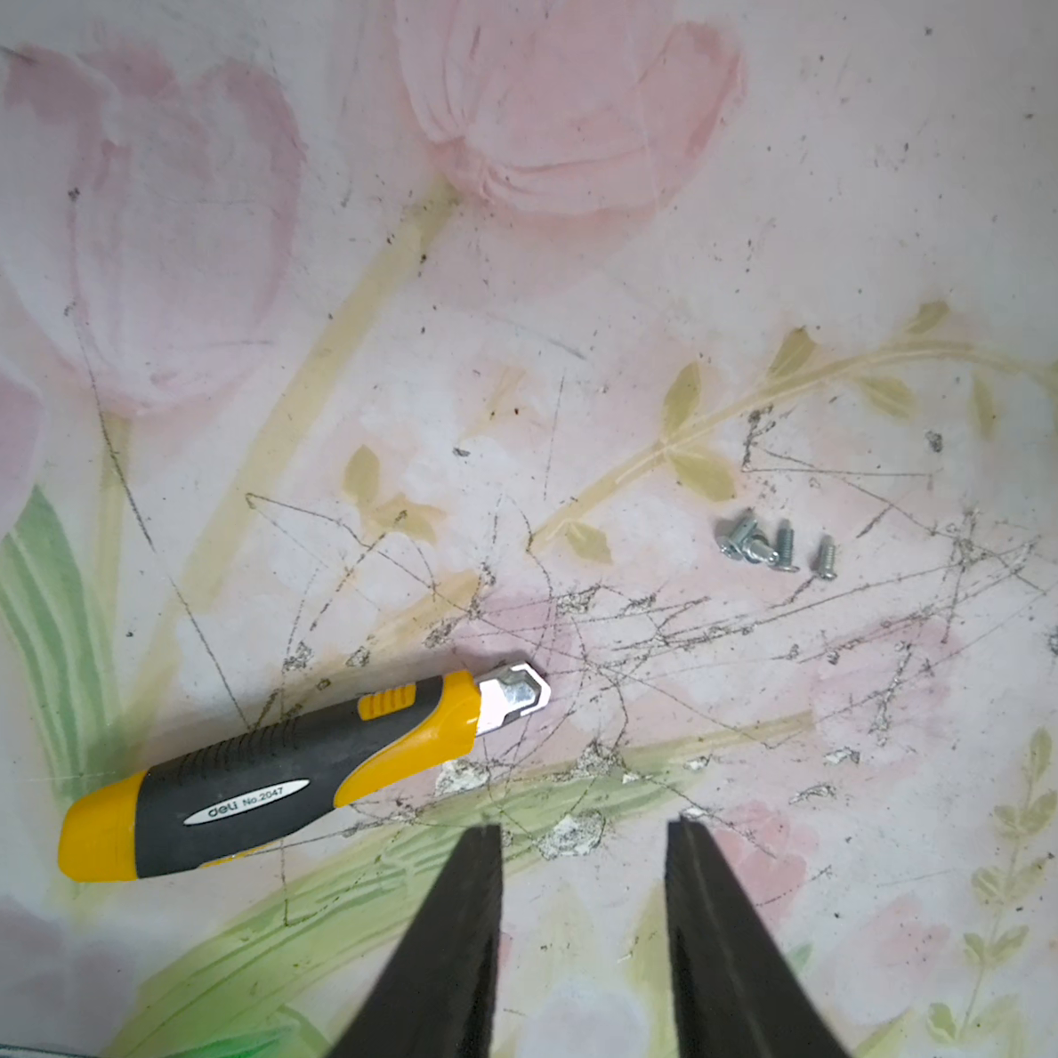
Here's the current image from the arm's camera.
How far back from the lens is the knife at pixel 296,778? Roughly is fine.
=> I'd estimate 20 centimeters.
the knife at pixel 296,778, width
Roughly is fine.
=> 3 centimeters, roughly.
